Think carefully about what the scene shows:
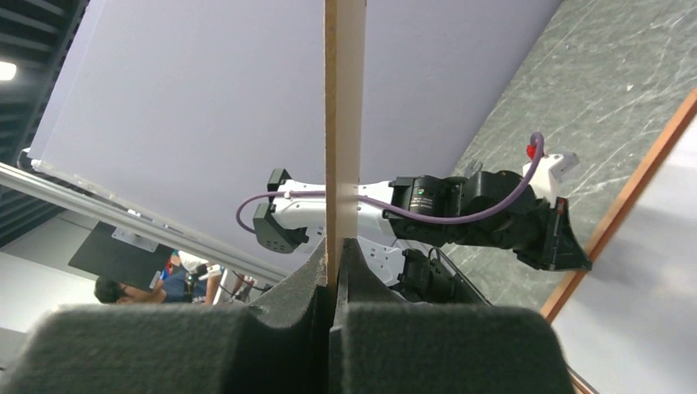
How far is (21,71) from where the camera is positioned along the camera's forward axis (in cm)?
348.0

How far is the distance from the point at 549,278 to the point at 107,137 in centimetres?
95.0

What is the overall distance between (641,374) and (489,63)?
737 mm

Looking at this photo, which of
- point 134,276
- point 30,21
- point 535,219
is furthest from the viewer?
point 30,21

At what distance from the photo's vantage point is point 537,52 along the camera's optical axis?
0.845m

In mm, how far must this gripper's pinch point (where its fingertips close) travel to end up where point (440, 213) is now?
320

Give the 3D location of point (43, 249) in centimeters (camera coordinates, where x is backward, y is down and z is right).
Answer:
(-380.2, 58.9, -336.2)

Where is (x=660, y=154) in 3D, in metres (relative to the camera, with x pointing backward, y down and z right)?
(-0.495, -0.057, 0.429)

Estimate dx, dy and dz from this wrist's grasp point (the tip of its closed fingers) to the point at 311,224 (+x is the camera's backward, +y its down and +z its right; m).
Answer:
(-0.375, 0.024, -0.059)

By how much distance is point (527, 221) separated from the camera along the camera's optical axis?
0.445 metres

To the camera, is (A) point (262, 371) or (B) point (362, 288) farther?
(B) point (362, 288)

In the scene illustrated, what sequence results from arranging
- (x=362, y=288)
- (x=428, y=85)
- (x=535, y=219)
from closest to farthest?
1. (x=362, y=288)
2. (x=535, y=219)
3. (x=428, y=85)

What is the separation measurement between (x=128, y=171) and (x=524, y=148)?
2.954 ft

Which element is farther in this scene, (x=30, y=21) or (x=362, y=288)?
(x=30, y=21)

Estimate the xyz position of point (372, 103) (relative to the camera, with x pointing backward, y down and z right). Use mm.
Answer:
(-879, -228, 44)

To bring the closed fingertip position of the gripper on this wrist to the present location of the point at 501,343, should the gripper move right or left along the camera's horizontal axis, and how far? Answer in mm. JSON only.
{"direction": "right", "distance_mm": 19}

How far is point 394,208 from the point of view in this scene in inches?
17.82

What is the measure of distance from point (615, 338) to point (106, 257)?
1.115 metres

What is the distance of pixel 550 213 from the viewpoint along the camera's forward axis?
455 mm

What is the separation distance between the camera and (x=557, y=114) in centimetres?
70.4

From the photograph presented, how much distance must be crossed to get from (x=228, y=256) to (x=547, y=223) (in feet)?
2.491

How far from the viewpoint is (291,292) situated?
8.4 cm

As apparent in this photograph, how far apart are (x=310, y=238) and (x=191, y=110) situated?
46.4 cm

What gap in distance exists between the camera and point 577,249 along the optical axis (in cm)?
49.3

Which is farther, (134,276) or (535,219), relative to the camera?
(134,276)

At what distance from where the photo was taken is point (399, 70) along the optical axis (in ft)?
2.843

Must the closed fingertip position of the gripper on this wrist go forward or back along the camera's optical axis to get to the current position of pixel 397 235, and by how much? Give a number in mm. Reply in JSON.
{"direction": "forward", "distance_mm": 326}
